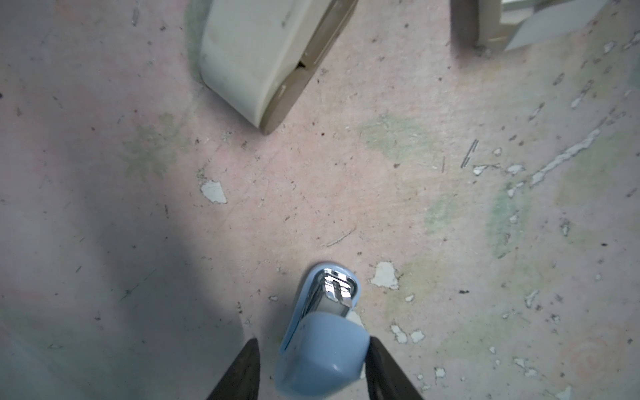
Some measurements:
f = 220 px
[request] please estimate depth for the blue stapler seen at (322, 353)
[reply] 7.6cm
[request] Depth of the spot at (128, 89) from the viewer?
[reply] 9.6cm
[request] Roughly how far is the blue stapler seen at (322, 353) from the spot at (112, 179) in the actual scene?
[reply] 11.9cm
